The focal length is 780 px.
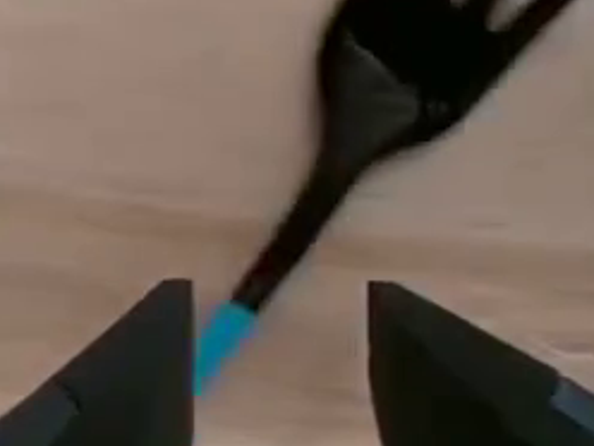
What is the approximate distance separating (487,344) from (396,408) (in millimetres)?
15

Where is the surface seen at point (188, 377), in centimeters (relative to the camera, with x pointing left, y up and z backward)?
(1.3, -1.8, -9.1)

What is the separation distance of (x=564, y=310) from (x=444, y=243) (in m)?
0.023

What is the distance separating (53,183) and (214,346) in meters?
0.038

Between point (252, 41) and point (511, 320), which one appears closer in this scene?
point (252, 41)

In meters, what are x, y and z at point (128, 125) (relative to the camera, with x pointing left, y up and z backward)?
(0.025, 0.015, -0.114)

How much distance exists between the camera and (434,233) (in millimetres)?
124

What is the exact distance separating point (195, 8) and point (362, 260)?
47 mm

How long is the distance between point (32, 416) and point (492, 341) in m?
0.049

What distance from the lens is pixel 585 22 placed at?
0.373 ft

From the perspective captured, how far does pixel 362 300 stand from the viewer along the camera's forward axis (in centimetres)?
12.8

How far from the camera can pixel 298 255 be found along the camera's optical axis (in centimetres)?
12.4

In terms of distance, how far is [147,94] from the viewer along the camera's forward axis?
11.2 centimetres

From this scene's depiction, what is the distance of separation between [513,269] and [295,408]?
0.140ft

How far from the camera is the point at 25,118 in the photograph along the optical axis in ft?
0.369

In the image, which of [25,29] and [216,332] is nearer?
[25,29]

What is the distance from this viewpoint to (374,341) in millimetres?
103

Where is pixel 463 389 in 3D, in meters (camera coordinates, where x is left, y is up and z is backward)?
(-0.015, -0.016, -0.076)

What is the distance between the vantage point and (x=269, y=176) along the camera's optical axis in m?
0.119

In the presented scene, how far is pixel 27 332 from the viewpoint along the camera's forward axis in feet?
0.414

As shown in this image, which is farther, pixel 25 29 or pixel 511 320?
pixel 511 320
